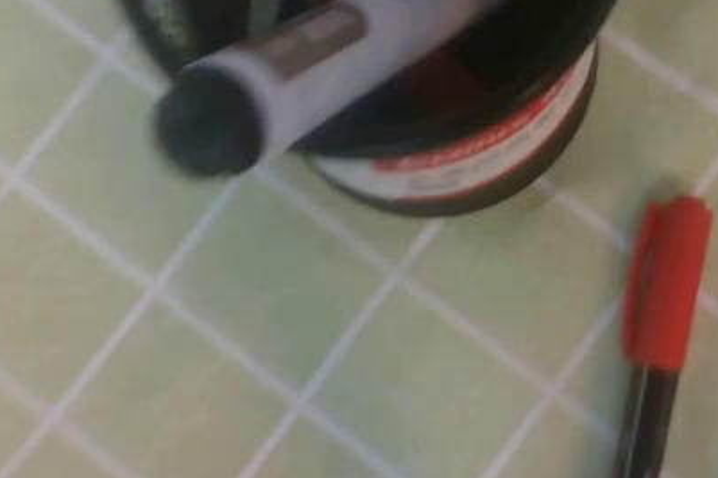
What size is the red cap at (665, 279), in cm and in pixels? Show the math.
Actual span ≈ 4.1 cm
Edges: (648, 365), (682, 197)
Apparent span = √((682 - 648)² + (365 - 197)²) = 171 px
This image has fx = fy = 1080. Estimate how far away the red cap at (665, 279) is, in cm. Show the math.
Depth = focal length × actual span / apparent span = 1080 × 4.1 / 171 = 25.9 cm
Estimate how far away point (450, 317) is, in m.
0.269
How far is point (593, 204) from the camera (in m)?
0.269
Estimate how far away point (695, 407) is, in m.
0.261
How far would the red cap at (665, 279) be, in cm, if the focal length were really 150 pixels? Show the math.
Depth = focal length × actual span / apparent span = 150 × 4.1 / 171 = 3.6 cm
